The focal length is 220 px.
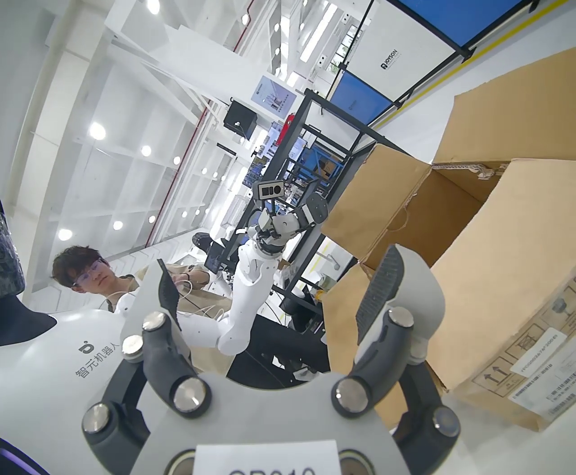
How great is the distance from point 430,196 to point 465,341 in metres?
0.312

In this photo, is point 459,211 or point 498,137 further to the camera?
point 459,211

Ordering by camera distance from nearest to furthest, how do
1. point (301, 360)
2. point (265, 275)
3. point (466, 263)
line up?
point (466, 263), point (265, 275), point (301, 360)

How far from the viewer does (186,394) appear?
5.8 centimetres

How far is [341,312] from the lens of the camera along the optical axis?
1.341 feet

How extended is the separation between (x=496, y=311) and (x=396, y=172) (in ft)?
1.046

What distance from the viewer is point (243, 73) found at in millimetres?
3589

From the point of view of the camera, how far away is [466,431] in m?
0.268

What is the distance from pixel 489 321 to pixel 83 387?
486 millimetres

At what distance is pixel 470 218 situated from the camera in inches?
16.58

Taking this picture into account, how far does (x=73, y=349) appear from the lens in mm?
312

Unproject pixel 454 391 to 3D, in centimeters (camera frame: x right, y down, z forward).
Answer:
(15.0, 13.6, 17.8)

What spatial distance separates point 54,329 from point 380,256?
598 millimetres

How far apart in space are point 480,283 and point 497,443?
222 millimetres

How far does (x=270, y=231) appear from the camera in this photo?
1.370ft

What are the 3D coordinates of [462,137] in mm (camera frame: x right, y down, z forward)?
(275, -148, 313)

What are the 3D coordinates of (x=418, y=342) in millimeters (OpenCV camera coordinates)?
(48, 38, 74)

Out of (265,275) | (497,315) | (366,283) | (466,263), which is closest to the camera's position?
(497,315)

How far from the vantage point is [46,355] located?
0.943ft

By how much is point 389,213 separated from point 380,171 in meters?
0.088

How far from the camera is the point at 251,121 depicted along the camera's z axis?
375.4 centimetres

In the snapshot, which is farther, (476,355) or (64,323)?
(64,323)
